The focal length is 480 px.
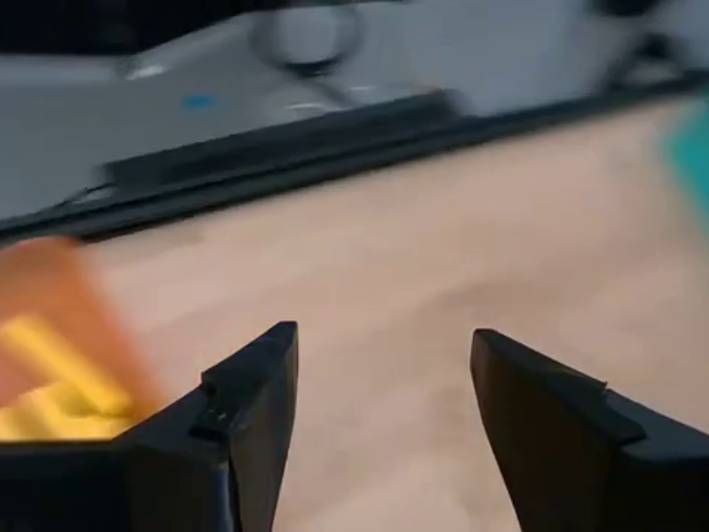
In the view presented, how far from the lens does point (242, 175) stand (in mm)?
343

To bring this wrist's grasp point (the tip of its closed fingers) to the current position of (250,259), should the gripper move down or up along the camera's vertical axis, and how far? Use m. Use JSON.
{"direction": "up", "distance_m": 0.025}

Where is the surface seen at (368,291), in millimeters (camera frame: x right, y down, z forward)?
(10, 19, 346)

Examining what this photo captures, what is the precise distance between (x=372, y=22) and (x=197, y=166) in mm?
1341

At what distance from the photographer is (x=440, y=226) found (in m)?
0.388

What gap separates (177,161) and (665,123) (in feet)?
1.961

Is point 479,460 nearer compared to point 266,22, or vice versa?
point 479,460

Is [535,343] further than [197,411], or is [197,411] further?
[535,343]

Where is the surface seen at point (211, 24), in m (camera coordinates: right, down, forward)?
(-0.439, -0.742, 1.466)

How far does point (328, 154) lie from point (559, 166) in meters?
0.230

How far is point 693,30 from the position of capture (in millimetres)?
2443

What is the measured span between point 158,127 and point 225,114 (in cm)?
19.2

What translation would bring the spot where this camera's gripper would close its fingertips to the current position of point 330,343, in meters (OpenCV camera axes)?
(-0.026, 0.032, 0.213)

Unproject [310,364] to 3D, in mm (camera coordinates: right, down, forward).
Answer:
(-29, 64, 313)

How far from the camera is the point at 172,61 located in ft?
4.713

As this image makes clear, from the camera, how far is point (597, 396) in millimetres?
73

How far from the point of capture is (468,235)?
391 mm

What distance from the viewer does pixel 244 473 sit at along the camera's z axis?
2.35 inches

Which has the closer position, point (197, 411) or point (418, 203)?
point (197, 411)

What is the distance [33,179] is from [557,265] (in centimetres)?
125.6

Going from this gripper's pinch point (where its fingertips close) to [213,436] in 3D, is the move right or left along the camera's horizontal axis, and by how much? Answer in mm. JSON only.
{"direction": "left", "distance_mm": 27}

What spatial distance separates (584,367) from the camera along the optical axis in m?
0.370

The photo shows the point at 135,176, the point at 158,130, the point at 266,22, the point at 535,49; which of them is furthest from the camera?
the point at 535,49

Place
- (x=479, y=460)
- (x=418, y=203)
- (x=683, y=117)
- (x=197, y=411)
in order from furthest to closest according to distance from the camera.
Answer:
(x=683, y=117), (x=418, y=203), (x=479, y=460), (x=197, y=411)

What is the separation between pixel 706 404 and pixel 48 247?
1.652ft

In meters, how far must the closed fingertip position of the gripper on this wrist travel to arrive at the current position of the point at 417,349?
0.234

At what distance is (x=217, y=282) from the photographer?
1.044 feet
